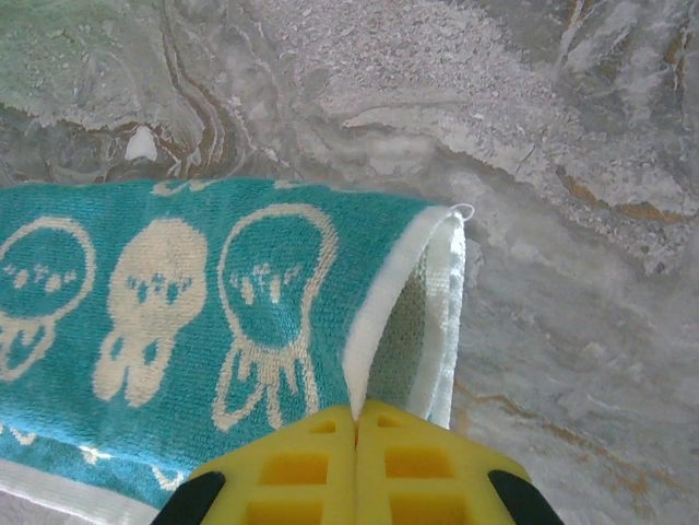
distance camera pixel x=413, y=457
(in cm) 7.2 centimetres
What's the depth to pixel x=485, y=124? (in cm) 14.9 centimetres
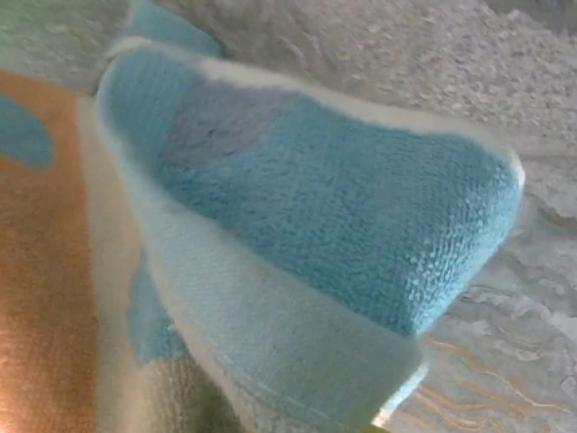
distance camera pixel x=98, y=54
(in cm) 25.6 centimetres
What's the depth to pixel x=412, y=73? (in cm) 18.5 centimetres
